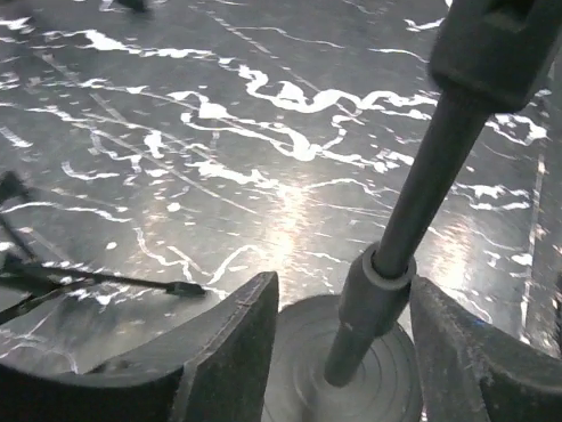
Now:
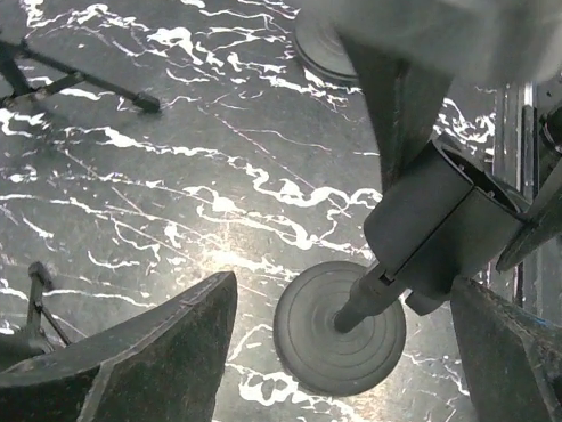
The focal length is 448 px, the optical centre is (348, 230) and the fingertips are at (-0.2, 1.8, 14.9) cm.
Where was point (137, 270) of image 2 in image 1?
[114, 183]
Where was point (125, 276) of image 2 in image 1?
[101, 189]
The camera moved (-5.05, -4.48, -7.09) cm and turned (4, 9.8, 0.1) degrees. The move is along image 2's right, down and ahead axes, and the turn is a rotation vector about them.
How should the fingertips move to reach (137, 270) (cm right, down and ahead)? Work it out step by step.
In image 1: (114, 183)
Lens distortion: small
With the camera's turn undone = (114, 183) rotated by (-4, -9.8, -0.1) degrees = (7, 211)
Shift in x = 7 - 137 = -130 px
Pixels from centre = 7 - 348 = -341 px
Depth = (focal length * move right - pixels from centre * move ahead) / shift = (448 * (-5.05) - (-341) * (-7.09)) / (-130) = (-2262.4 - 2417.69) / (-130) = -4680.09 / (-130) = 36.0 cm
Right of the camera = (x - centre x) * depth / focal length = (137 - 348) * 36.0 / 448 = -17.0 cm
Down from the camera = (y - centre y) * depth / focal length = (270 - 230) * 36.0 / 448 = 3.2 cm
From the fingertips = (right, down, depth) - fingertips = (-17.0, 3.2, 36.0) - (-0.2, 1.8, 14.9) = (-16.8, 1.4, 21.1) cm
Between the fingers? no
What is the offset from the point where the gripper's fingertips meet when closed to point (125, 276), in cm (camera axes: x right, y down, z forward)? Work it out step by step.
In image 1: (101, 189)
Lens distortion: small
With the camera's turn undone = (101, 189) rotated by (-4, -9.8, -0.1) degrees = (-9, 218)
Shift in x = -9 - 125 = -134 px
Pixels from centre = -9 - 348 = -357 px
Depth = (focal length * move right - pixels from centre * move ahead) / shift = (448 * (-5.05) - (-357) * (-7.09)) / (-134) = (-2262.4 - 2531.13) / (-134) = -4793.53 / (-134) = 35.8 cm
Right of the camera = (x - centre x) * depth / focal length = (125 - 348) * 35.8 / 448 = -17.8 cm
Down from the camera = (y - centre y) * depth / focal length = (276 - 230) * 35.8 / 448 = 3.7 cm
From the fingertips = (right, down, depth) - fingertips = (-17.8, 3.7, 35.8) - (-0.2, 1.8, 14.9) = (-17.6, 1.9, 20.9) cm
Between the fingers? no
